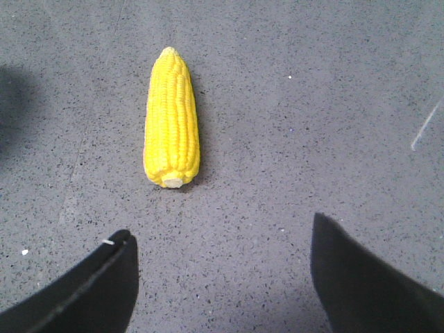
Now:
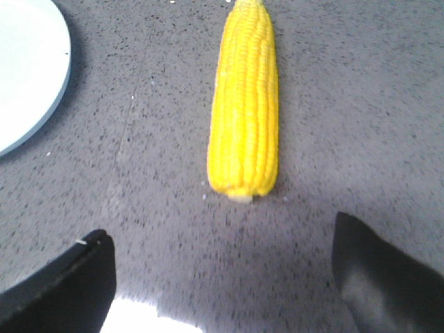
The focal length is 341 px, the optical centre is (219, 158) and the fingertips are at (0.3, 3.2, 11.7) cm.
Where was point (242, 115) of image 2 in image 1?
[166, 120]
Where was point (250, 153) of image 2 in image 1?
[173, 143]
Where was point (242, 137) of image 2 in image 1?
[166, 133]
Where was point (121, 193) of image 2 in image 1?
[76, 203]
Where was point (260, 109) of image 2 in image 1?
[180, 115]
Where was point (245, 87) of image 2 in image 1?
[167, 103]
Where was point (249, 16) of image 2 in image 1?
[167, 61]
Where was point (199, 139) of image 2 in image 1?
[140, 154]
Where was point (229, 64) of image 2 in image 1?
[154, 91]
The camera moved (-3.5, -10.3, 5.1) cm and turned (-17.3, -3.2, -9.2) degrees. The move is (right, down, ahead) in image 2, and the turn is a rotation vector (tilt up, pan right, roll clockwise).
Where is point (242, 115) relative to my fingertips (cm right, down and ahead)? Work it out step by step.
Match in image 1: (166, 120)
Lens distortion: small
With the camera's turn undone = (166, 120) rotated by (17.3, 3.2, 9.2) degrees = (198, 2)
Parallax in y = 2 - 115 = -113 px
Pixels from centre = 2 - 158 = -156 px
Depth = (focal length * move down - pixels from centre * move ahead) / parallax = (341 * (-10.3) - (-156) * 5.1) / (-113) = (-3512.3 - (-795.6)) / (-113) = -2716.7 / (-113) = 24.0 cm
Right of the camera = (x - centre x) * depth / focal length = (242 - 219) * 24.0 / 341 = 1.6 cm
Down from the camera = (y - centre y) * depth / focal length = (115 - 158) * 24.0 / 341 = -3.0 cm
From the fingertips = (right, down, depth) - fingertips = (1.6, -3.0, 24.0) - (0.3, 3.2, 11.7) = (1.3, -6.2, 12.3) cm
If I closed now, would that point be between the fingertips? no
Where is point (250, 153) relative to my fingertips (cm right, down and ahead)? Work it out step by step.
Match in image 1: (173, 143)
Lens distortion: small
With the camera's turn undone = (173, 143) rotated by (17.3, 3.2, 9.2) degrees = (202, 30)
Parallax in y = 30 - 153 = -123 px
Pixels from centre = 30 - 158 = -128 px
Depth = (focal length * move down - pixels from centre * move ahead) / parallax = (341 * (-10.3) - (-128) * 5.1) / (-123) = (-3512.3 - (-652.8)) / (-123) = -2859.5 / (-123) = 23.2 cm
Right of the camera = (x - centre x) * depth / focal length = (250 - 219) * 23.2 / 341 = 2.1 cm
Down from the camera = (y - centre y) * depth / focal length = (153 - 158) * 23.2 / 341 = -0.3 cm
From the fingertips = (right, down, depth) - fingertips = (2.1, -0.3, 23.2) - (0.3, 3.2, 11.7) = (1.8, -3.5, 11.5) cm
If I closed now, would that point be between the fingertips? no
